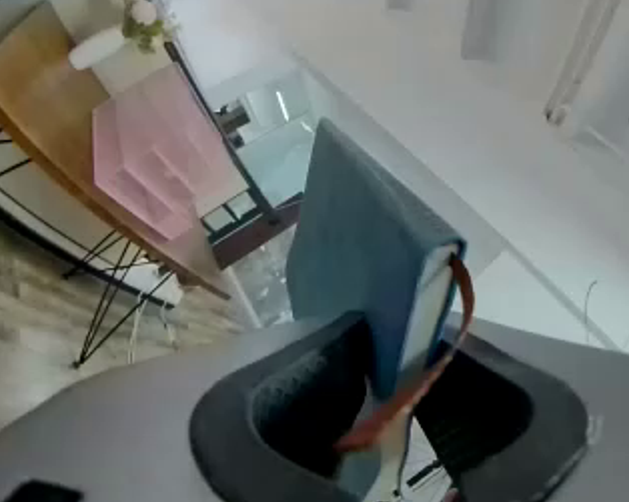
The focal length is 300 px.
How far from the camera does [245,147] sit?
4619mm

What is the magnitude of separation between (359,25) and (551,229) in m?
3.235

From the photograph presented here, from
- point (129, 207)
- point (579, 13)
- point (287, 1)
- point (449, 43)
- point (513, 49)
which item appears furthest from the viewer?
point (287, 1)

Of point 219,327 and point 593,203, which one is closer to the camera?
point 593,203

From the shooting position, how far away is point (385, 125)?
2.371 m

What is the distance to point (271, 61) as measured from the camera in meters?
3.367

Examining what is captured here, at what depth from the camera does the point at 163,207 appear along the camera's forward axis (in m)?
0.806

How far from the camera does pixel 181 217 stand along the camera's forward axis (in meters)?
0.870

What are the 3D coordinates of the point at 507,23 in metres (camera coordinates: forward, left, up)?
(1.852, -1.732, 2.034)

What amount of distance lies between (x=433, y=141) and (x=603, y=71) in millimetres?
1454

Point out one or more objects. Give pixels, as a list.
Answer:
- reddish ribbon (465,297)

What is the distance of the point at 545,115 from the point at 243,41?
3880 mm

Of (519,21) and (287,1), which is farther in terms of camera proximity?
(287,1)

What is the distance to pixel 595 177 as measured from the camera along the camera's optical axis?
1677 millimetres

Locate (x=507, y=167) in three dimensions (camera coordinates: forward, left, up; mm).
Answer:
(1956, -1480, 590)

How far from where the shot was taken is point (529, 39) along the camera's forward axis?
5.769 feet

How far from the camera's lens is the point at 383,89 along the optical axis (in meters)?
2.537

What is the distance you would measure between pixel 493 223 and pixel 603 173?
3.648 feet
